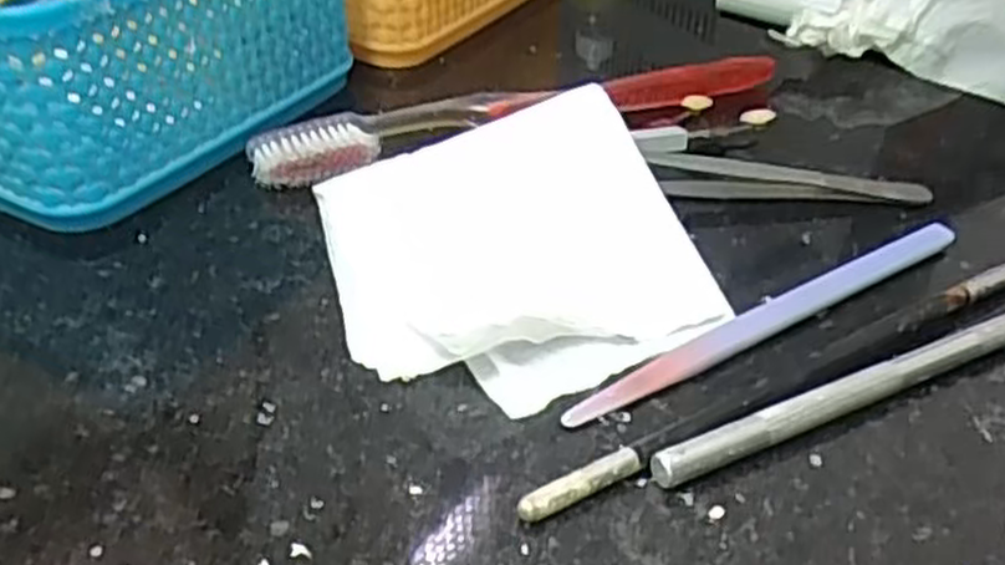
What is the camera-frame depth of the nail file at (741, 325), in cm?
25.8
